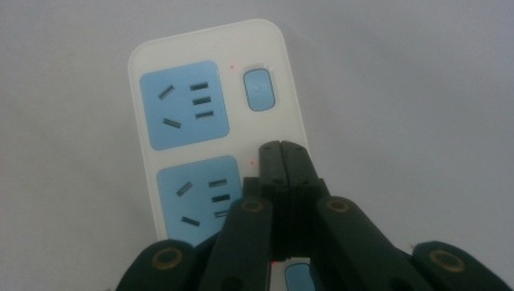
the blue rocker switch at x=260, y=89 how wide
~11 mm
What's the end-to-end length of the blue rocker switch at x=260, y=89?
~18 mm
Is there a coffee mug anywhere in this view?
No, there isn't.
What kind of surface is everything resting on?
A plain, pale grey surface
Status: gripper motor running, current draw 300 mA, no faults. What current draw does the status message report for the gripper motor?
The status message reports a current draw of 300 mA.
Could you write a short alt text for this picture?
A dark robotic gripper reaches over a white power strip with light blue sockets and switches.
